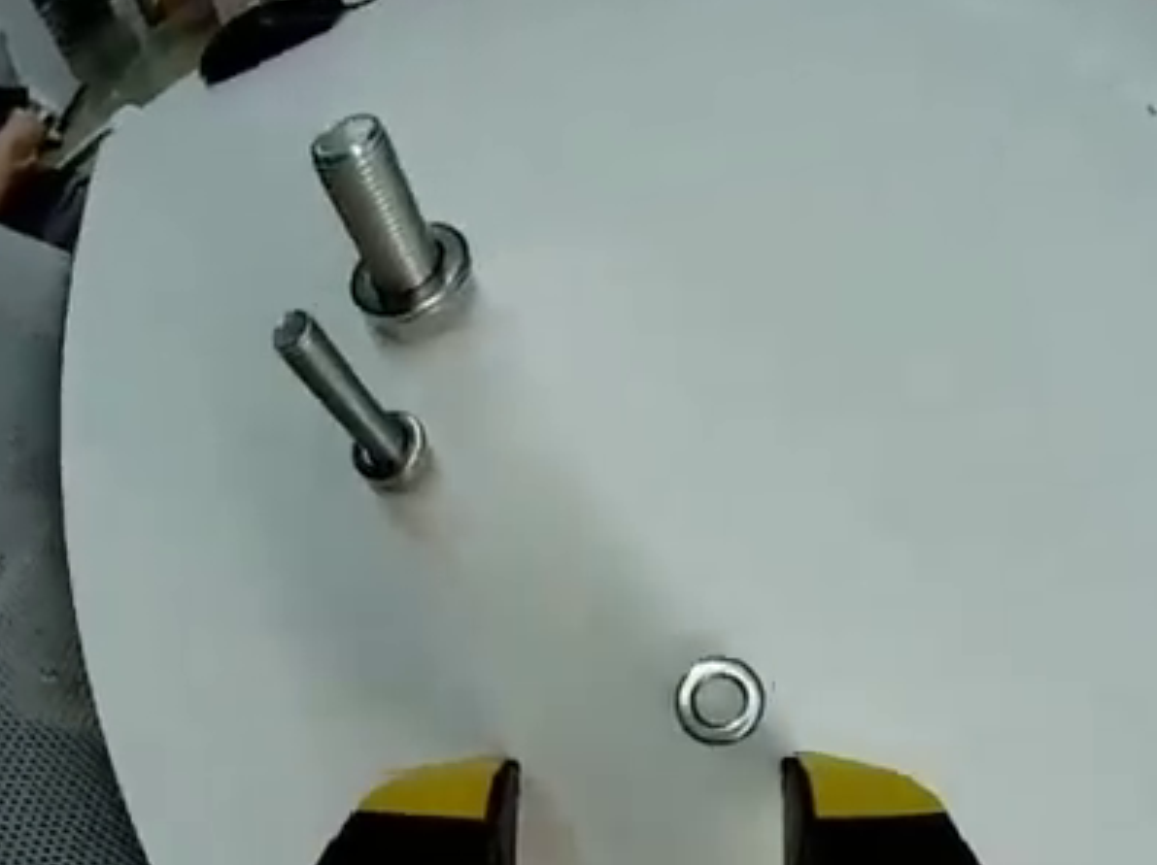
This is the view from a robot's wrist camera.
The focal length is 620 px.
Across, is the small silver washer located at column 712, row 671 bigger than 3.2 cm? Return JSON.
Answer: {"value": false}
